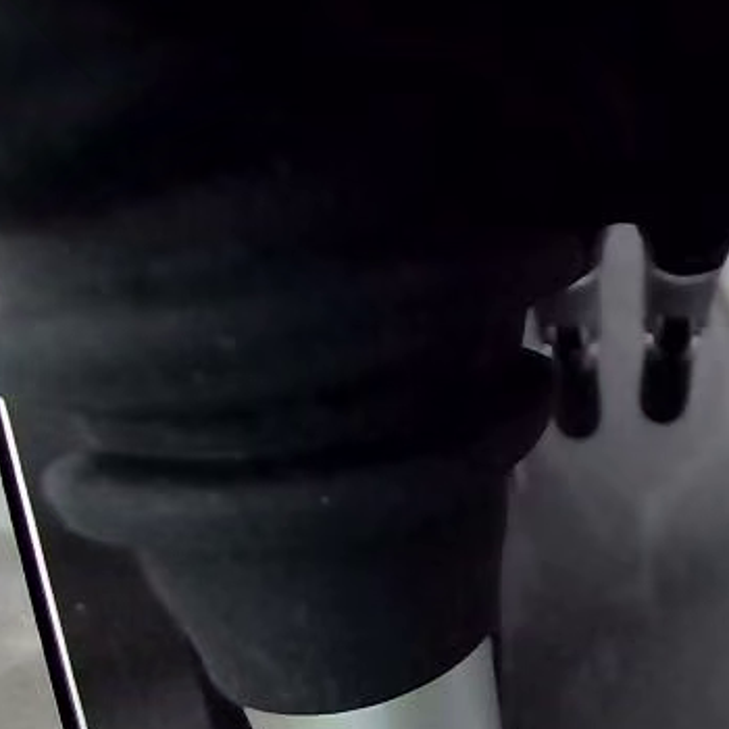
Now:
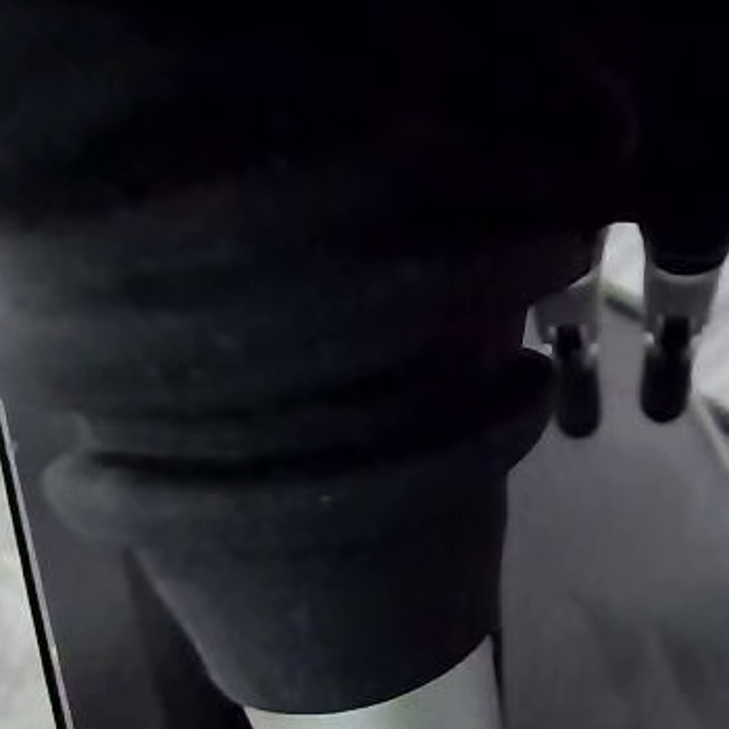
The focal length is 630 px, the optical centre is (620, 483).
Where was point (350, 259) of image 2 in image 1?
on the gripper
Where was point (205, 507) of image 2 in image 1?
on the gripper
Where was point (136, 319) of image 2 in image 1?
on the gripper
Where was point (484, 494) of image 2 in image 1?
on the gripper
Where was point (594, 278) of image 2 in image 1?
on the gripper
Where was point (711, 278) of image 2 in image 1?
on the gripper
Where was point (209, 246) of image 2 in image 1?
on the gripper
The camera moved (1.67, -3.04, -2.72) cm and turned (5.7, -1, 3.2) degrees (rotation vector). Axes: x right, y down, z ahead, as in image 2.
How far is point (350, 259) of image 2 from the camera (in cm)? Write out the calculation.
Same point in image 1: it moves with the camera, so can't triangulate
Depth ≈ 4.7 cm
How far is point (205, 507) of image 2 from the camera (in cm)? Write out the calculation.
Same point in image 1: it moves with the camera, so can't triangulate
Depth ≈ 5.3 cm
